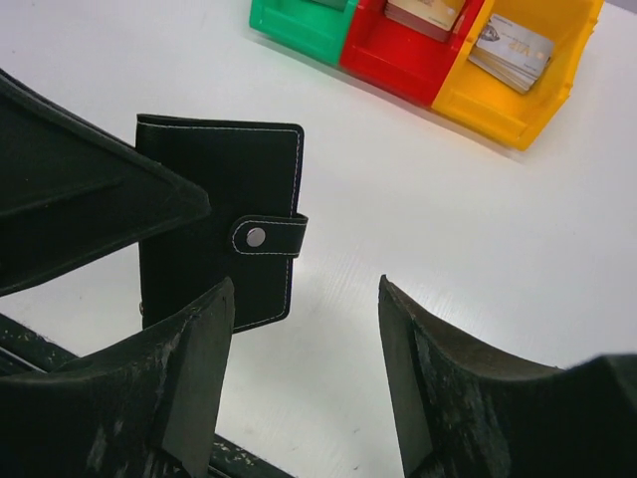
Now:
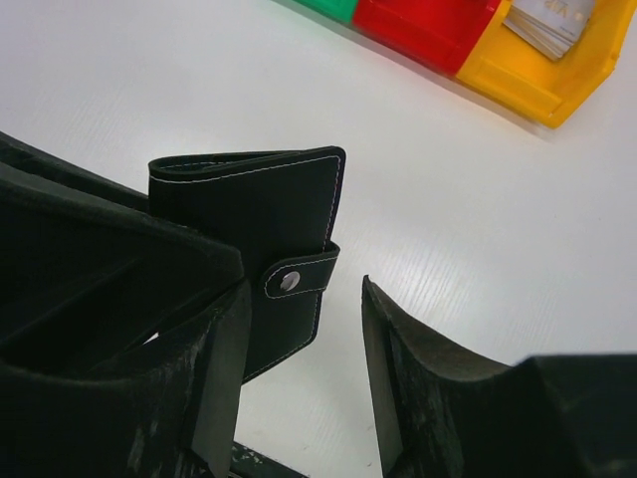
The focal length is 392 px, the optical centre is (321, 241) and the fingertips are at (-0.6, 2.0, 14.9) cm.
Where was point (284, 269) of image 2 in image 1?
[249, 224]
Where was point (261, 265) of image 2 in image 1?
[229, 219]
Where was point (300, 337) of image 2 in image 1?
[271, 307]
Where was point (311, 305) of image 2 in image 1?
[281, 271]
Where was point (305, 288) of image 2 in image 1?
[273, 250]
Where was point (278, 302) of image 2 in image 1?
[246, 259]
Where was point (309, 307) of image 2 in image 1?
[279, 274]
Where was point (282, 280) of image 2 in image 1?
[247, 234]
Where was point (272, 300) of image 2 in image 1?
[240, 255]
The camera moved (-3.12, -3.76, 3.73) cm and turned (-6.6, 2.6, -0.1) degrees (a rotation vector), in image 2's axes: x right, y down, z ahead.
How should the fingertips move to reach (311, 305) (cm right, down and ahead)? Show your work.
Match in image 1: (281, 271)
Lens distortion: small
With the camera's turn undone = (281, 271) rotated by (6.6, -2.6, 0.1) degrees = (263, 226)
Shift in y = 226 - 305 = -79 px
Pixels from centre = 226 - 241 = -15 px
Depth = (focal length * move down - pixels from centre * move ahead) / shift = (392 * (-3.76) - (-15) * 3.73) / (-79) = (-1473.92 - (-55.95)) / (-79) = -1417.97 / (-79) = 17.9 cm
Right of the camera = (x - centre x) * depth / focal length = (311 - 321) * 17.9 / 392 = -0.5 cm
Down from the camera = (y - centre y) * depth / focal length = (305 - 241) * 17.9 / 392 = 2.9 cm
From the fingertips = (right, down, depth) - fingertips = (-0.5, 2.9, 17.9) - (-0.6, 2.0, 14.9) = (0.1, 0.9, 3.0) cm
Would the fingertips close on that exact spot? no
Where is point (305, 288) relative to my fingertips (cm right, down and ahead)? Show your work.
Match in image 1: (273, 250)
Lens distortion: small
With the camera's turn undone = (273, 250) rotated by (6.6, -2.6, 0.1) degrees = (255, 205)
Shift in y = 205 - 288 = -83 px
Pixels from centre = 205 - 241 = -36 px
Depth = (focal length * move down - pixels from centre * move ahead) / shift = (392 * (-3.76) - (-36) * 3.73) / (-83) = (-1473.92 - (-134.28)) / (-83) = -1339.64 / (-83) = 16.1 cm
Right of the camera = (x - centre x) * depth / focal length = (305 - 321) * 16.1 / 392 = -0.7 cm
Down from the camera = (y - centre y) * depth / focal length = (288 - 241) * 16.1 / 392 = 1.9 cm
From the fingertips = (right, down, depth) - fingertips = (-0.7, 1.9, 16.1) - (-0.6, 2.0, 14.9) = (-0.1, -0.1, 1.2) cm
Would the fingertips close on that exact spot? maybe
